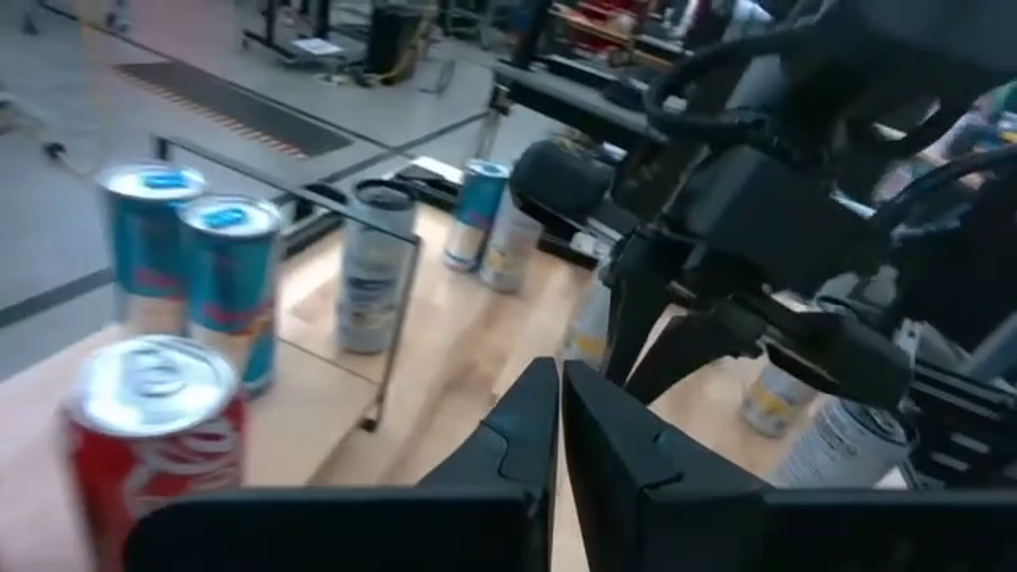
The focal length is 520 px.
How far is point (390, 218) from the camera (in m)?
0.414
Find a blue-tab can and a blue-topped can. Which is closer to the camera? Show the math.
Blue-tab can: pixel (383, 205), depth: about 41.6 cm
Blue-topped can: pixel (485, 180), depth: about 59.5 cm
Comparison: 41.6 < 59.5
Answer: blue-tab can
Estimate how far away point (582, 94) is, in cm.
111.9
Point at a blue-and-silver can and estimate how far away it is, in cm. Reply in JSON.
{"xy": [234, 223], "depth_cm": 28.9}
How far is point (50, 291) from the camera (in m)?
1.524
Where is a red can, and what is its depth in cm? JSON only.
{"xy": [153, 410], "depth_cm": 19.0}
